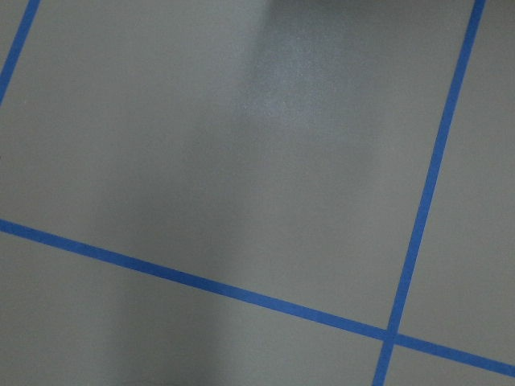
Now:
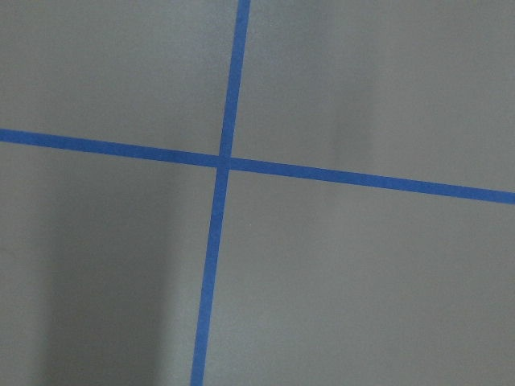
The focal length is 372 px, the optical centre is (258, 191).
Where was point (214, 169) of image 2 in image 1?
[381, 341]
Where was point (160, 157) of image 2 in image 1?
[335, 323]
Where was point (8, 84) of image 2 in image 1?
[214, 238]
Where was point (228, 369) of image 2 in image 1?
out of view
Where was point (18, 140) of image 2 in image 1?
[215, 289]
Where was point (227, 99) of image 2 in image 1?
[401, 279]
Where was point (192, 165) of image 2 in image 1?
[362, 335]
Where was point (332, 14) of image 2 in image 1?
[504, 215]
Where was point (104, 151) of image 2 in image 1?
[287, 311]
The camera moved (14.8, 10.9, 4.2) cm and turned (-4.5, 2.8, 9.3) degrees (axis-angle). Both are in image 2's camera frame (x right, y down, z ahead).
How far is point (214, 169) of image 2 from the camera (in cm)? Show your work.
Match in image 1: (381, 341)
Lens distortion: small
Without the rotation = (381, 341) rotated by (4.5, -2.8, -9.3) degrees = (378, 287)
Parallax in x = 378 - 214 = 164 px
Pixels from centre = 378 - 258 = 120 px
Depth = (focal length · move right - pixels from centre · move ahead) / parallax = (372 · 14.8 - 120 · 4.2) / 164 = (5505.6 - 504) / 164 = 5001.6 / 164 = 30.5 cm
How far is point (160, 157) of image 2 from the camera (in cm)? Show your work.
Match in image 1: (335, 323)
Lens distortion: small
Without the rotation = (335, 323) rotated by (4.5, -2.8, -9.3) degrees = (332, 278)
Parallax in x = 332 - 160 = 172 px
Pixels from centre = 332 - 258 = 74 px
Depth = (focal length · move right - pixels from centre · move ahead) / parallax = (372 · 14.8 - 74 · 4.2) / 172 = (5505.6 - 310.8) / 172 = 5194.8 / 172 = 30.2 cm
